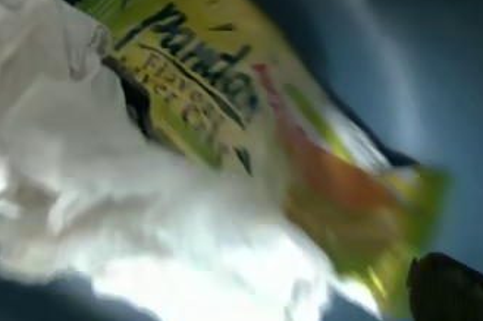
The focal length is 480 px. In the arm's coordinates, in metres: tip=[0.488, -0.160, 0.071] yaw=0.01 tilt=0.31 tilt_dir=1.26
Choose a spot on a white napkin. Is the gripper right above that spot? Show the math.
White napkin: at (115, 214)
Spot straight below the gripper: (175, 236)
Offset right in the picture ≈ -0.015 m
Offset up in the picture ≈ 0.006 m
Picture right, in the arm's axes = (cos(yaw), sin(yaw)) = (cos(0.01), sin(0.01)) = (1.000, 0.010)
Picture up, in the arm's axes = (-sin(yaw), cos(yaw)) = (-0.010, 1.000)
Move = offset right × picture right + offset up × picture up = -0.015 × (1.000, 0.010) + 0.006 × (-0.010, 1.000) = (-0.015, 0.006) m
Goal = tip + move = (0.488, -0.160) + (-0.015, 0.006) = (0.473, -0.154) m
Length of the move = √((-0.015)² + 0.006²) = 0.016 m
Lined up (within 0.02 m)? 0.016 < 0.02, so yes
